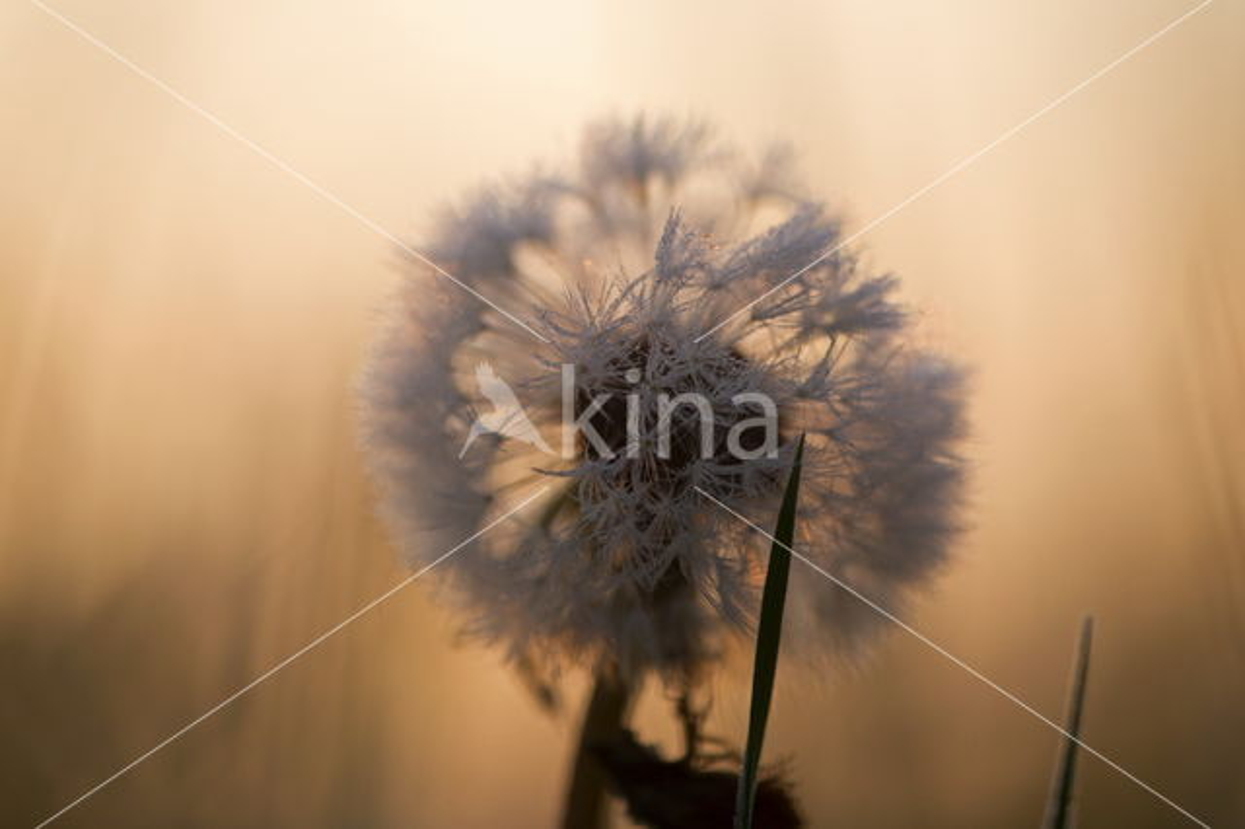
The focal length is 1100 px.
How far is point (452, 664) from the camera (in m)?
0.08
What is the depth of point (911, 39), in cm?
9.5
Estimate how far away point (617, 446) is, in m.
0.08
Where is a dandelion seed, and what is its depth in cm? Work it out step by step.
Position in the image: (656, 405)
Endpoints: (382, 341), (960, 475)
Size in pixels = sqrt((960 - 382)^2 + (475 - 341)^2) = 593 px
True size ≈ 4.2 cm
Depth = focal length * true size / size in pixels = 1100 * 4.2 / 593 = 7.8 cm
